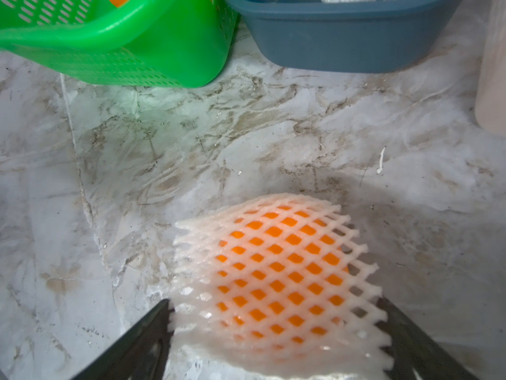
- the green basket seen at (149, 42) along-axis distance ahead of gripper: 4 in.
- the dark blue bin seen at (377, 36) side-to-side offset from the gripper axis: 2 in right.
- gripper advance to level with the dark blue bin: 3 in.
